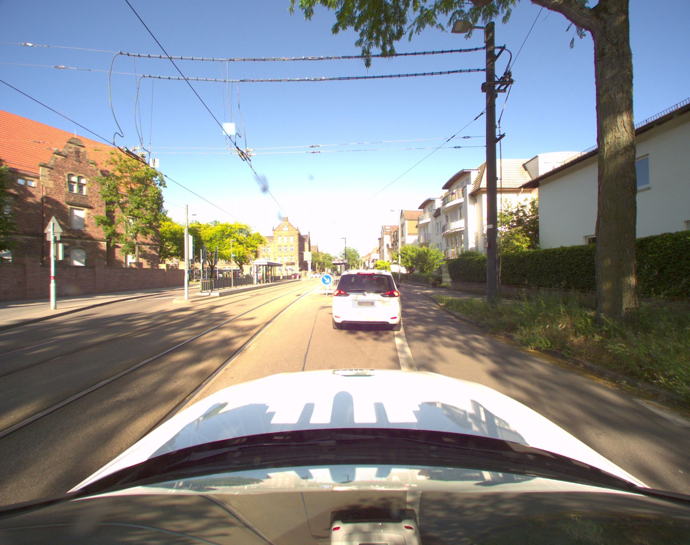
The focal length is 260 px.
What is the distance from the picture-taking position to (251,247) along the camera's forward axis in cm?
5711

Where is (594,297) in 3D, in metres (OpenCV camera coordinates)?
(4.53, 0.49, 4.78)

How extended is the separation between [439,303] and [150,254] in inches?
1659

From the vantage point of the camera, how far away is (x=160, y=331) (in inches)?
284

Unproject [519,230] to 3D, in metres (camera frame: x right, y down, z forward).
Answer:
(11.72, -2.74, 17.83)

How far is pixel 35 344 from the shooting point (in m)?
6.17

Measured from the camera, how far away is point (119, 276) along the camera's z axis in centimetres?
2258

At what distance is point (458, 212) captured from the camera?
26670 millimetres

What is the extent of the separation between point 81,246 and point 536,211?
4751 centimetres

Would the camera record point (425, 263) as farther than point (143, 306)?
Yes

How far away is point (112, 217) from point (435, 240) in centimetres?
4267

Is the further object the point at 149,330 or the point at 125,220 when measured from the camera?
the point at 125,220

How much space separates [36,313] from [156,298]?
637 centimetres

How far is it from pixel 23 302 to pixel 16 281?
1539mm

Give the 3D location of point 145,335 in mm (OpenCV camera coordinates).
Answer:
(-5281, 1660, 6675)

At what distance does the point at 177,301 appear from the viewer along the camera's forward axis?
13.9 m

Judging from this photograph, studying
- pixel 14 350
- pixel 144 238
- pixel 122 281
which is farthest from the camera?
pixel 144 238

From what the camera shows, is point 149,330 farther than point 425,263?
No

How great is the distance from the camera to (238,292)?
69.0ft

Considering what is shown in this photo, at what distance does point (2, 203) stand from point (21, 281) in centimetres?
484

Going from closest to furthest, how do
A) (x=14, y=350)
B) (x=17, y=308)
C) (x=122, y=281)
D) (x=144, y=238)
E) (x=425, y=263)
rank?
1. (x=14, y=350)
2. (x=17, y=308)
3. (x=122, y=281)
4. (x=425, y=263)
5. (x=144, y=238)

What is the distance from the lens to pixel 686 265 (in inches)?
239

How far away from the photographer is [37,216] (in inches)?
1115
